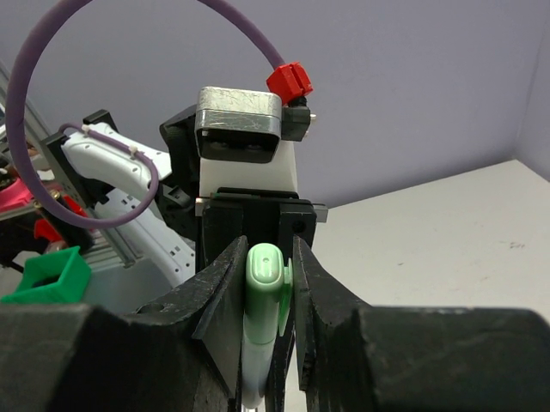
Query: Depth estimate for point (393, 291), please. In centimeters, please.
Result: about 62.2 centimeters
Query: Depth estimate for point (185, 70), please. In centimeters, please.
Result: about 63.8 centimeters
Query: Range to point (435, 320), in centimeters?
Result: about 3.3 centimeters
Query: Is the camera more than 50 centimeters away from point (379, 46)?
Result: yep
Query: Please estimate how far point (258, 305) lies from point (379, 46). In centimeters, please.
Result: about 66.3 centimeters
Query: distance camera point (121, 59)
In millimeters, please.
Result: about 613 millimeters
